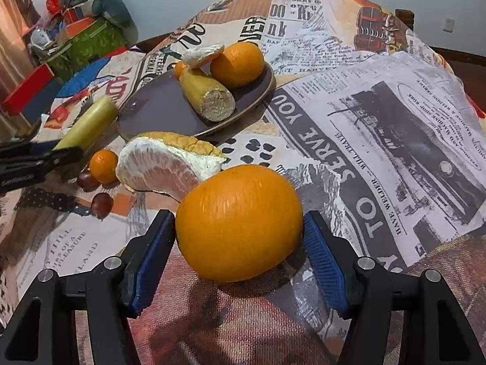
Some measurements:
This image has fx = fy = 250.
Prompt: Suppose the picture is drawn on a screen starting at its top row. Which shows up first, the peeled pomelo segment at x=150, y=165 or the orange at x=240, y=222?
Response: The peeled pomelo segment.

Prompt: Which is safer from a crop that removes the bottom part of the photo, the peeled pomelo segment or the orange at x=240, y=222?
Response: The peeled pomelo segment.

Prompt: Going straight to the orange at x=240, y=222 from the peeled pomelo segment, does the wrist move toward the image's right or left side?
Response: Right.

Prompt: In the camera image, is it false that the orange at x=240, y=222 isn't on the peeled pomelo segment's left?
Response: No.

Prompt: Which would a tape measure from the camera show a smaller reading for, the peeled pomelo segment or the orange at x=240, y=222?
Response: The orange.

